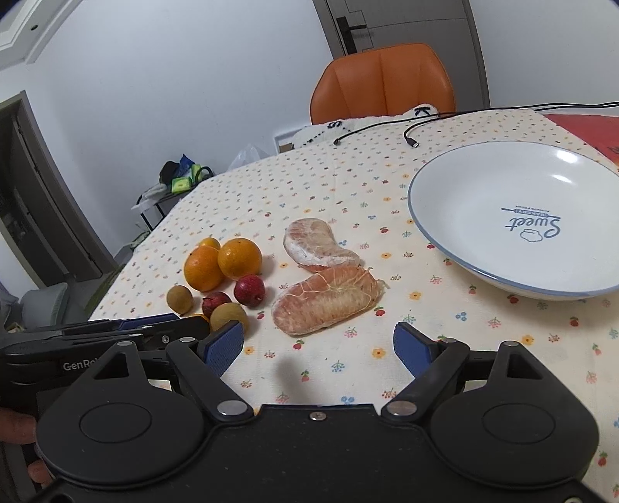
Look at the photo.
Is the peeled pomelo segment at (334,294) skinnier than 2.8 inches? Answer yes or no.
yes
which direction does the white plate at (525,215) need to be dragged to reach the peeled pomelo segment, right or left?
left
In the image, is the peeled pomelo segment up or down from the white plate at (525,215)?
down
